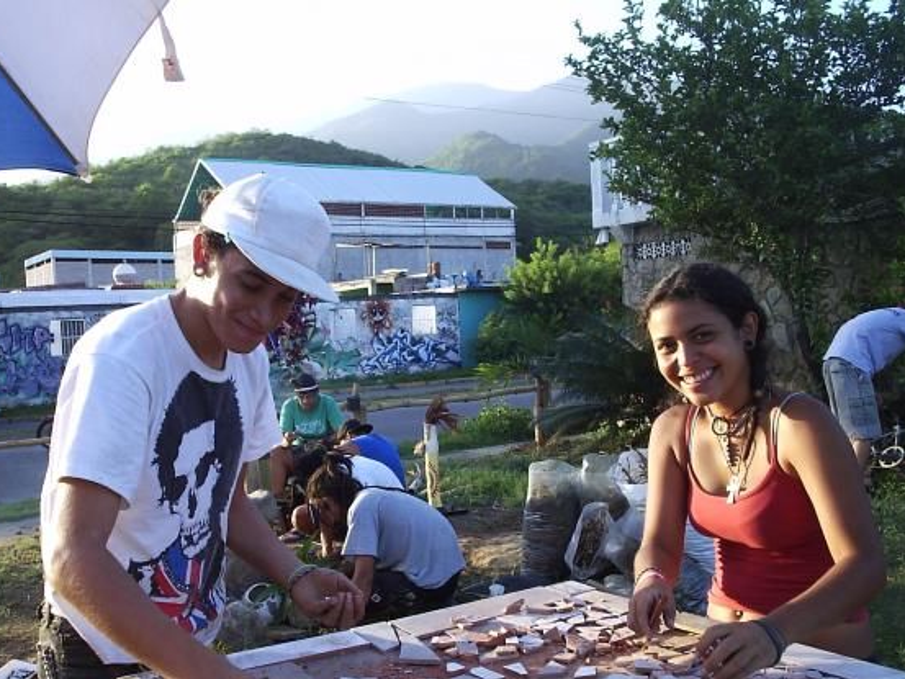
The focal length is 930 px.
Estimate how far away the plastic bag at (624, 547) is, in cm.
498.4
